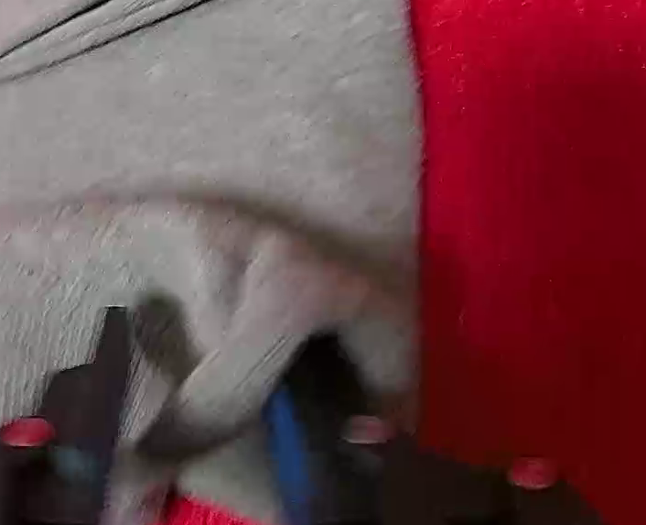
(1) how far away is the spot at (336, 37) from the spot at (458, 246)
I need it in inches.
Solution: 2.6
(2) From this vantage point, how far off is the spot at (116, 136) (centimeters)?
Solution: 18.1
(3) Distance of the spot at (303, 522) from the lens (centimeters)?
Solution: 7.5
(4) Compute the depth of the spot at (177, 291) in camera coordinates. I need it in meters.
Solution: 0.129
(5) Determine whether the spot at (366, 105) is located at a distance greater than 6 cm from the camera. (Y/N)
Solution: Y
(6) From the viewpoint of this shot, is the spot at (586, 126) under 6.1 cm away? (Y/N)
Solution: N
